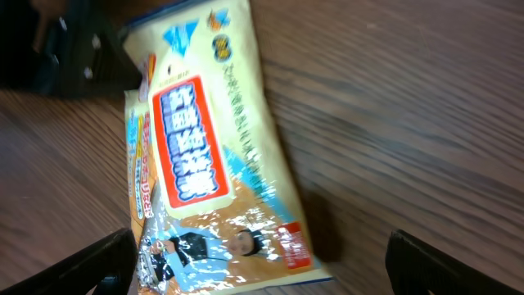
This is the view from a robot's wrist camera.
Before grasping the packet located at (219, 226), does the gripper need to go left? (Y/N) Y
find the forward offset of the packet located at (219, 226) from the fingertips along the approach axis Approx. 0.066 meters.
